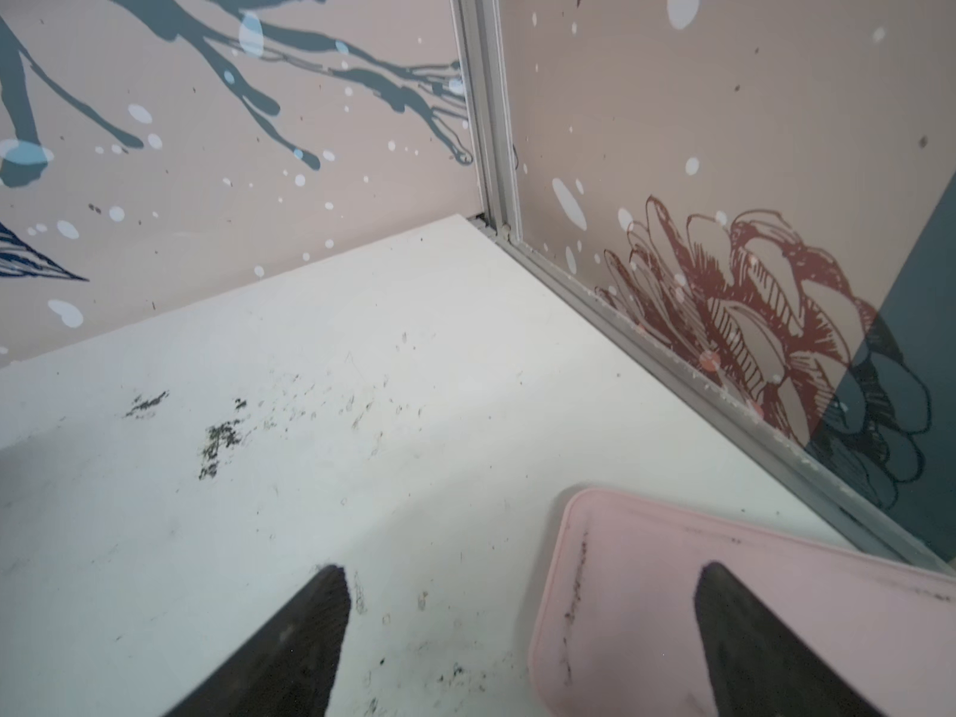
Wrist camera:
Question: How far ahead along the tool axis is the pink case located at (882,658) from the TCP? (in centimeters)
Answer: For the fingertips to be even with the pink case located at (882,658), the arm must advance 1.9 centimeters.

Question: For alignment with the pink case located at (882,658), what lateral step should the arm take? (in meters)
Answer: The off-center distance of the pink case located at (882,658) from the gripper centerline is 0.130 meters right.

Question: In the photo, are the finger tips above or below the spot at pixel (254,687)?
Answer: In the photo, the finger tips are above the spot at pixel (254,687).

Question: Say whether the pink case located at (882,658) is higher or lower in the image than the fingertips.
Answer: The pink case located at (882,658) is lower in the image.

